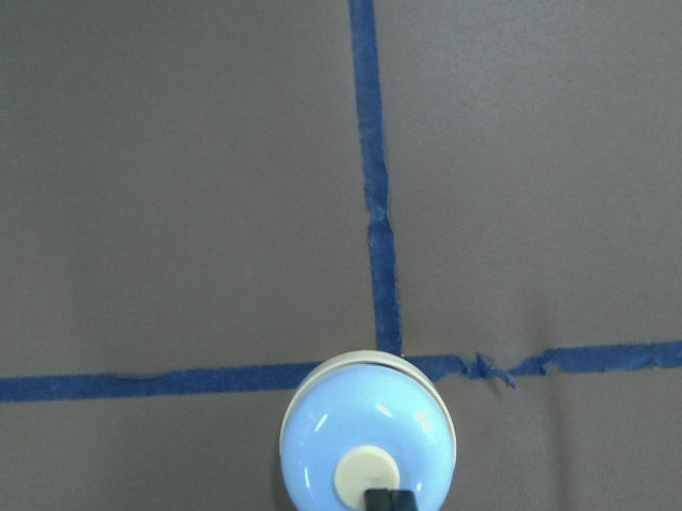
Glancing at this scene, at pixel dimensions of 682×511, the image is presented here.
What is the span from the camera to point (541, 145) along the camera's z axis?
0.628ft

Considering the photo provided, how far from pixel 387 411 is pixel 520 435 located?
0.216ft

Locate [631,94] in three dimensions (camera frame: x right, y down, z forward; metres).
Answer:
(0.112, -0.062, 0.191)

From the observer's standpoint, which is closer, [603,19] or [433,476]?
[433,476]

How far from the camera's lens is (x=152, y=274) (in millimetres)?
197

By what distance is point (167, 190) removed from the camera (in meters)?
0.198

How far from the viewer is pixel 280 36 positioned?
19.8 centimetres

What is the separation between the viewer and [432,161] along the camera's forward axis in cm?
19.3

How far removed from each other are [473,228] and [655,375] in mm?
88

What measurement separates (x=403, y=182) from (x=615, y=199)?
0.081 m

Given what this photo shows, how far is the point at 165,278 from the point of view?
0.196 m

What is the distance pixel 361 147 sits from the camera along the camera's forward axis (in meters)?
0.195

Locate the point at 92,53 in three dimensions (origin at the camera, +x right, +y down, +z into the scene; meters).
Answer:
(-0.103, -0.082, 0.202)

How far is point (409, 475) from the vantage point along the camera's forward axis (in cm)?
15.0

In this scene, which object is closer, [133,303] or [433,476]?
[433,476]

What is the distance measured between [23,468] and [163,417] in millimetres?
61

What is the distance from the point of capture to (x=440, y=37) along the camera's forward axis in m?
0.195

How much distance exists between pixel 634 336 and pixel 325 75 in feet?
0.514

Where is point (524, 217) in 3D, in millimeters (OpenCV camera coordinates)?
(71, -14, 191)

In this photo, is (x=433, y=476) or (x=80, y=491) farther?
(x=80, y=491)

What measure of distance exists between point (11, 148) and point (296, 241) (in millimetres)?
124
